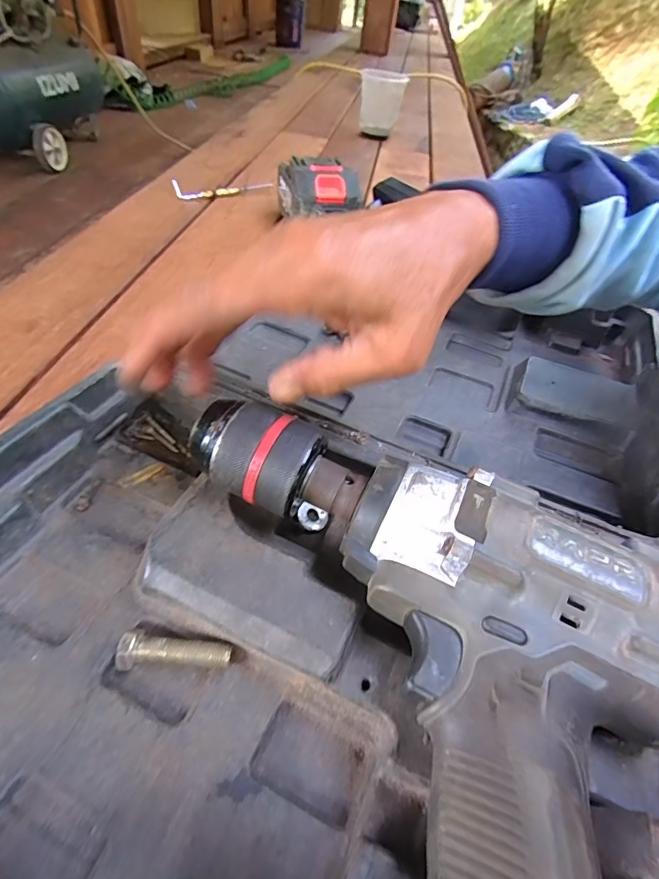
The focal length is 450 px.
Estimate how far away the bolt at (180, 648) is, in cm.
18.6
